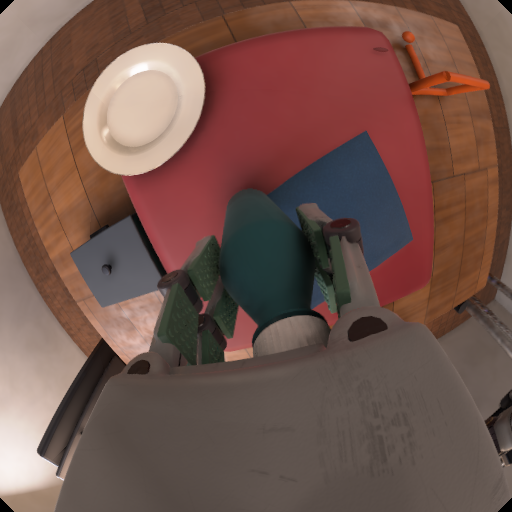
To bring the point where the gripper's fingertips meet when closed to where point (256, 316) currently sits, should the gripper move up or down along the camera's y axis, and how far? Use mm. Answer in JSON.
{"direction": "down", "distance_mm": 17}

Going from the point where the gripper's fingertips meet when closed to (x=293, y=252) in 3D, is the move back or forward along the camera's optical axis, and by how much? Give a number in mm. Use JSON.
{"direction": "back", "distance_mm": 34}

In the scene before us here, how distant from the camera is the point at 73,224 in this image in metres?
0.332

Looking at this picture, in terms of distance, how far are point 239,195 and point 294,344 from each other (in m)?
0.179

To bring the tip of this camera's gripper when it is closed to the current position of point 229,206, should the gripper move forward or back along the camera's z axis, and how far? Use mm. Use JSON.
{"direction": "forward", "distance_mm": 70}

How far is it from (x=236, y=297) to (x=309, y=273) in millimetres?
36

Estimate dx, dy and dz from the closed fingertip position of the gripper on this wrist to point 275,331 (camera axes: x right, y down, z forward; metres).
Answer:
(-0.001, 0.016, -0.070)

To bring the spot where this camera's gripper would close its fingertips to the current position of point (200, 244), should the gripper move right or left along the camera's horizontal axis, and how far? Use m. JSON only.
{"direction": "left", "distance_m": 0.040}

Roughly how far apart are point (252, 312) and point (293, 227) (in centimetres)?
5.0

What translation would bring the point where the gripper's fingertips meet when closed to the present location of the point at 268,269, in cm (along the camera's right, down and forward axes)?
(-0.1, -0.1, -4.3)

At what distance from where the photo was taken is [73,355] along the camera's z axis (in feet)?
5.184

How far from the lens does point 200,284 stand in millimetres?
101

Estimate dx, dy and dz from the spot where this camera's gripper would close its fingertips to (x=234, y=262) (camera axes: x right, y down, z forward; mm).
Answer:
(-17, -3, -29)

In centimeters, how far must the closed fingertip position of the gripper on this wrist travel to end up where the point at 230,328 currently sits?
4.3

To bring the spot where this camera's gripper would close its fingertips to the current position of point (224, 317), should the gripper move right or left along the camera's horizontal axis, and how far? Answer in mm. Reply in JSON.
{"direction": "left", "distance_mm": 24}

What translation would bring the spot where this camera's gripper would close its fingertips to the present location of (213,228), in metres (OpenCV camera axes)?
(-0.060, -0.041, 0.135)

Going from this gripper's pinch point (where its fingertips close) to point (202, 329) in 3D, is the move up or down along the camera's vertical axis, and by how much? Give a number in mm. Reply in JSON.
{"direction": "down", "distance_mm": 31}

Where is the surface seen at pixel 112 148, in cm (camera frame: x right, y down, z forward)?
(-18.3, -13.7, 20.3)

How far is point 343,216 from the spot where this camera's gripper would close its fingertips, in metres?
0.175

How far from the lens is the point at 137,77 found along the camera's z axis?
6.77 inches
